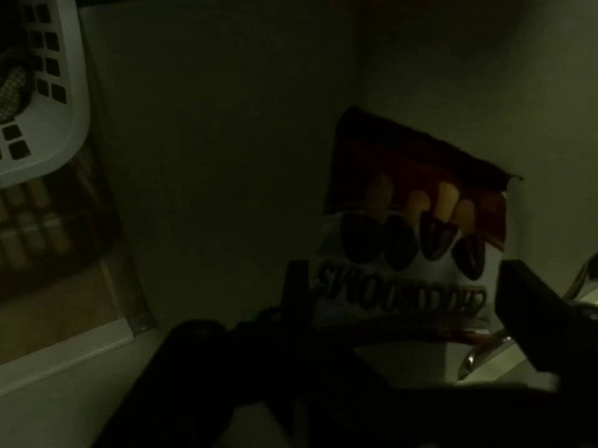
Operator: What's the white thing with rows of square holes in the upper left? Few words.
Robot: a plastic basket
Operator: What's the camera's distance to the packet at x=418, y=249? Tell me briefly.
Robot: About 6.7 inches from the camera.
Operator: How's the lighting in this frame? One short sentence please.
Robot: The scene is very dark and underexposed.
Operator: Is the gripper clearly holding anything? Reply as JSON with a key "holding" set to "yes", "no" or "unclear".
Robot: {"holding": "unclear"}
